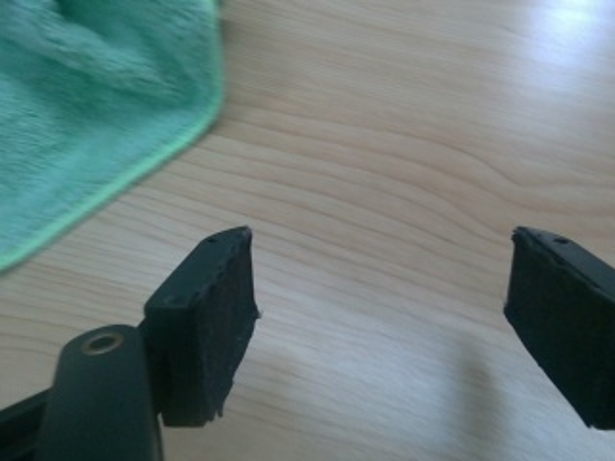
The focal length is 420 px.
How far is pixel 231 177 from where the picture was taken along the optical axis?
0.550 feet

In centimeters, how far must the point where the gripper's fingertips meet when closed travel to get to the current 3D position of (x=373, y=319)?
2.7

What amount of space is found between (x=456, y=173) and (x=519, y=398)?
0.08 m

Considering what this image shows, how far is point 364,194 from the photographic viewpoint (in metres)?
0.16

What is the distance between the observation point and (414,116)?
0.18m

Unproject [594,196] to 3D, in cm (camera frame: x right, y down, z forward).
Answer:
(10.6, -1.2, 14.5)

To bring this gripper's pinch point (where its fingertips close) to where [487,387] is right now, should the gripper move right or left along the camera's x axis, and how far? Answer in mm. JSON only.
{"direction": "right", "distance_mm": 31}

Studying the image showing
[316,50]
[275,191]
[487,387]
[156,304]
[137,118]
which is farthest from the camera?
[316,50]

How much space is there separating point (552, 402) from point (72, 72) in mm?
203

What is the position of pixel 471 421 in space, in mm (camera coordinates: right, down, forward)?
(44, 51, 107)

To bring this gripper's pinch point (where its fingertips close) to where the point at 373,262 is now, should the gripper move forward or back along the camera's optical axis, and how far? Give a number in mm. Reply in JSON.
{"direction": "forward", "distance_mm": 28}

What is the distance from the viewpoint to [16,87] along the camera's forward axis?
0.17 m

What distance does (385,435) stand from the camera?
0.355 ft

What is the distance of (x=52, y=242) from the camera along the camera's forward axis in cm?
15.7

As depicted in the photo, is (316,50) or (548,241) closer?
(548,241)

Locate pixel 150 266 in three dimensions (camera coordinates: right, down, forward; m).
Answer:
(-0.053, 0.012, 0.147)

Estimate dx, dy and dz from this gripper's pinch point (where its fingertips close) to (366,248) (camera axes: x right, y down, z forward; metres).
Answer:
(0.001, 0.000, 0.031)

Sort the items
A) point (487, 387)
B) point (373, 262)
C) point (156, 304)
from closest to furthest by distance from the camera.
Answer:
1. point (156, 304)
2. point (487, 387)
3. point (373, 262)

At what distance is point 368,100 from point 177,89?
3.23 inches

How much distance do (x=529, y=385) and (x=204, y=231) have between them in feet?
0.38

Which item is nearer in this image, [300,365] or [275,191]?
[300,365]

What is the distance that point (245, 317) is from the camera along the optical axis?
0.305ft

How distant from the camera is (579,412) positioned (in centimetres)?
7.0

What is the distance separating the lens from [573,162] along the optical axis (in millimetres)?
155

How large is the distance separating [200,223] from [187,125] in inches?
2.04

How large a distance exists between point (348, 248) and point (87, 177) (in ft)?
0.35
